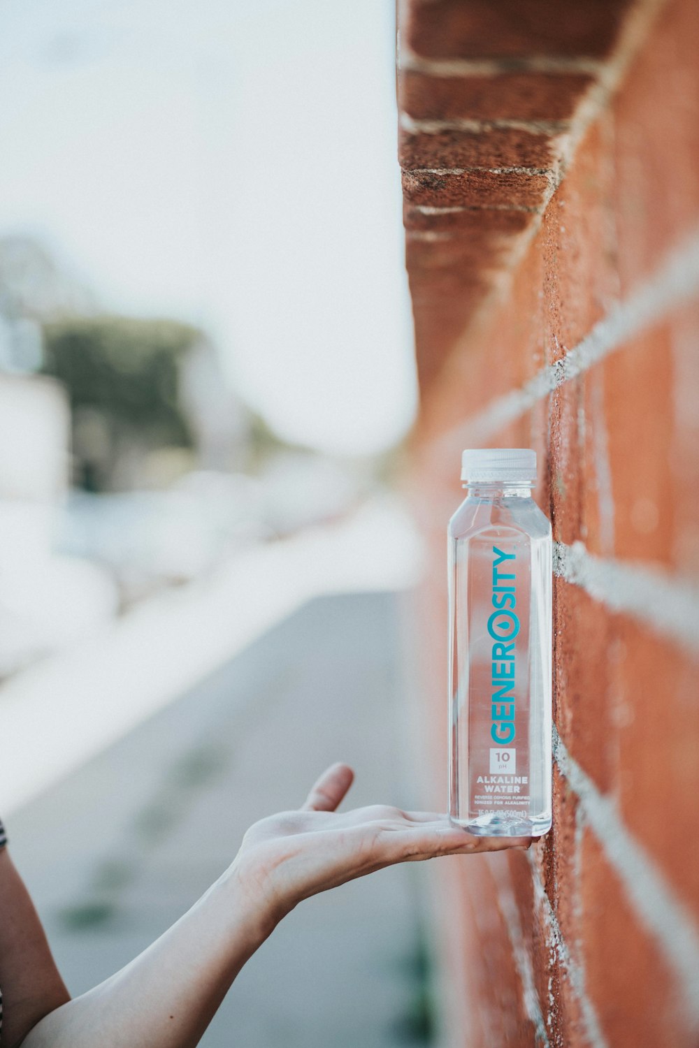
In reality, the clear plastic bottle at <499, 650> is 0.049 m wide.
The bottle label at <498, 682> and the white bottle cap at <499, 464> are 0.111 m apart.
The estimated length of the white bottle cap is 0.038 m.
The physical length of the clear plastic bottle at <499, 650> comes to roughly 0.195 m.
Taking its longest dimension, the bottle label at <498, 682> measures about 0.138 m.
